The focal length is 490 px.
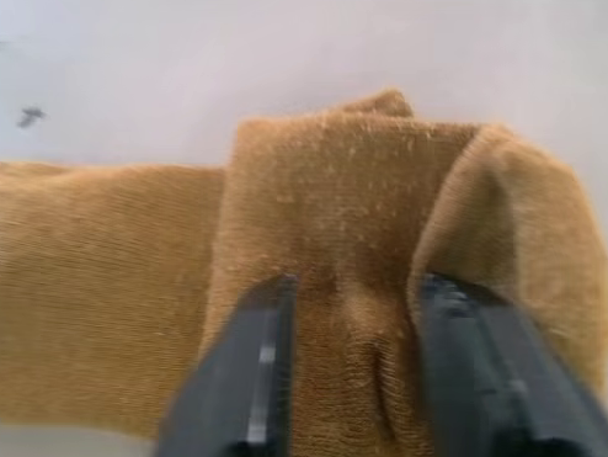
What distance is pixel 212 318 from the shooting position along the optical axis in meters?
0.10

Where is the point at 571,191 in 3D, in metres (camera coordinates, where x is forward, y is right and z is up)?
(0.083, 0.046, 0.006)

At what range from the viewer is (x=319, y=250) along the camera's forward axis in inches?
4.06

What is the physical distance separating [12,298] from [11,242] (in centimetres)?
1.3

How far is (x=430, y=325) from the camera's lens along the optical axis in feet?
0.28

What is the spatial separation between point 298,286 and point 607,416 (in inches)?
2.31

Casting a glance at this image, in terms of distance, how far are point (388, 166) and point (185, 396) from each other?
2.41 inches

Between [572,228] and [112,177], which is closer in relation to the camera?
[572,228]

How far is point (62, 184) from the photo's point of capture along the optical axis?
121 mm

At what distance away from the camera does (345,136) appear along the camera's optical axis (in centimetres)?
10.5

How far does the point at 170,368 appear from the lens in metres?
0.11

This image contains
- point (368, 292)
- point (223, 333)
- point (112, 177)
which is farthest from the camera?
point (112, 177)

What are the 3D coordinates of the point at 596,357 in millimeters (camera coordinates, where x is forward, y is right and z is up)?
(75, 46, -20)

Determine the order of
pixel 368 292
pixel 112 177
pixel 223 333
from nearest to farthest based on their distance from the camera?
pixel 223 333
pixel 368 292
pixel 112 177

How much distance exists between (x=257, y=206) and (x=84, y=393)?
5.8cm

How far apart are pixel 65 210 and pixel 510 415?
10.5cm

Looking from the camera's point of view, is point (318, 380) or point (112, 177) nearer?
point (318, 380)

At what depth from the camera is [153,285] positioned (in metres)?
0.11

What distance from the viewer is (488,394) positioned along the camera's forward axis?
0.207 feet

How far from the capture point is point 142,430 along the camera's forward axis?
0.355ft

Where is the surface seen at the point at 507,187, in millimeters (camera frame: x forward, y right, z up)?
(87, 36, 7)

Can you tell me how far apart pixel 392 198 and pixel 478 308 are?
31mm

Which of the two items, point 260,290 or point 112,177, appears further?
point 112,177
